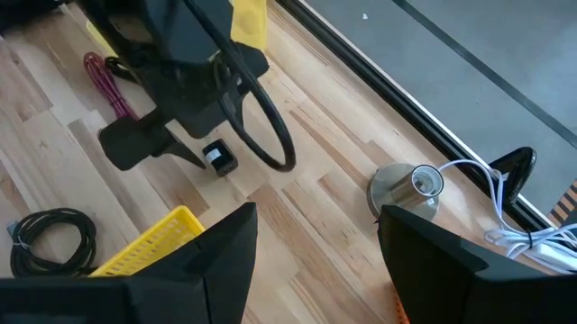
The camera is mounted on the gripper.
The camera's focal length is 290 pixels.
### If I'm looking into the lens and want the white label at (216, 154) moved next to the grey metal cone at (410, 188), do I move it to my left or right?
Left.

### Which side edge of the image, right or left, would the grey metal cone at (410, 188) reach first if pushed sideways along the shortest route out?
Right.

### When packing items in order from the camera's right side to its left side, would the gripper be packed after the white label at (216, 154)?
No.

